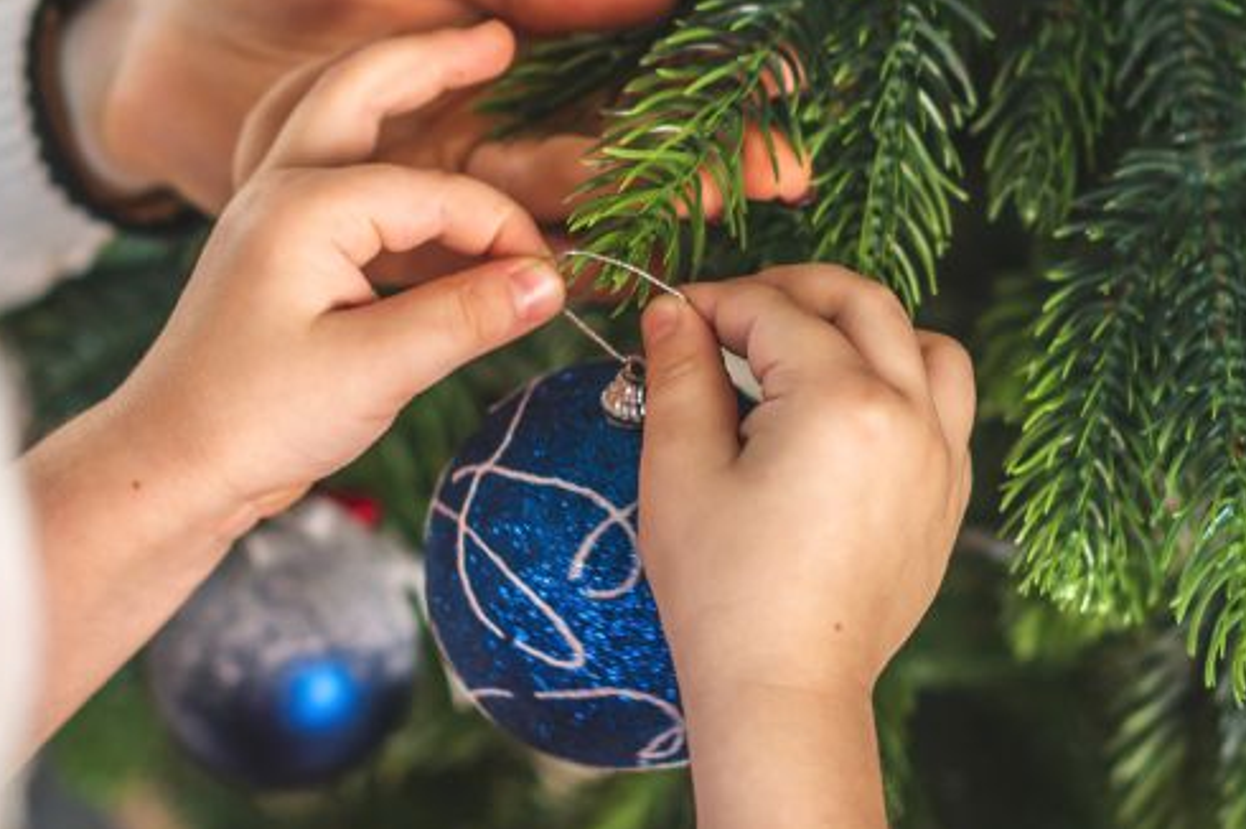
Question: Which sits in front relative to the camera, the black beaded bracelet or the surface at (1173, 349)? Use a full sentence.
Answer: From the camera's viewpoint, the closer of the black beaded bracelet and the surface at (1173, 349) is the surface at (1173, 349).

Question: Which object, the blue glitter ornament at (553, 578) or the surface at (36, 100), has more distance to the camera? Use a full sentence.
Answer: From the camera's viewpoint, the farther of the blue glitter ornament at (553, 578) and the surface at (36, 100) is the surface at (36, 100).

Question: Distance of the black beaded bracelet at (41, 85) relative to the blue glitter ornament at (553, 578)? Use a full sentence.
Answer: The direct distance between the blue glitter ornament at (553, 578) and the black beaded bracelet at (41, 85) works out to 26.5 centimeters.

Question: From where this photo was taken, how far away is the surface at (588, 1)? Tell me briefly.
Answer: The scene depth at the surface at (588, 1) is 66.1 centimeters.

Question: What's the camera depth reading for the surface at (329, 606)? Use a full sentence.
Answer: By my estimate, the surface at (329, 606) is 74.3 centimeters from the camera.

